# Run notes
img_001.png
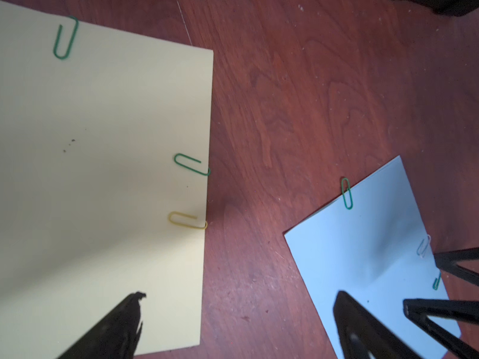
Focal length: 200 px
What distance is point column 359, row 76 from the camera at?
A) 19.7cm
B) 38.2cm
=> A
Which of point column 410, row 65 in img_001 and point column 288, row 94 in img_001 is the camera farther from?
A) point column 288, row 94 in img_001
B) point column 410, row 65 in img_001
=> B
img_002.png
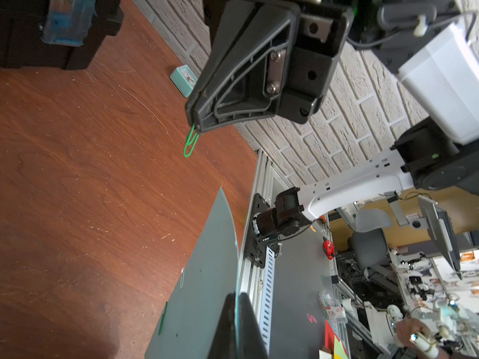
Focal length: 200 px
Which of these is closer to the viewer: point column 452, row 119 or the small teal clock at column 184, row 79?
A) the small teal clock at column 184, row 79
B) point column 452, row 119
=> B
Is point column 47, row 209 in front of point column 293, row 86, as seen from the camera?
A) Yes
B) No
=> B
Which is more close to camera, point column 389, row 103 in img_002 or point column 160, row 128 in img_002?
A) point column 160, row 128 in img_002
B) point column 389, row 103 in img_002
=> A
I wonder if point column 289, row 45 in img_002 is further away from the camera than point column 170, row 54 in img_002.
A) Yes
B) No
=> B
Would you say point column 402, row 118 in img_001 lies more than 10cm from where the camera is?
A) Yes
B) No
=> A
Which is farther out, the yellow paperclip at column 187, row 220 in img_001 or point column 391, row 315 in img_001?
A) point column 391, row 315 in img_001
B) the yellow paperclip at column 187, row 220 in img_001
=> A
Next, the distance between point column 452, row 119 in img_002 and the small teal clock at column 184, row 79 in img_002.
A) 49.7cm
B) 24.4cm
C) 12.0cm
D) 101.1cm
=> A
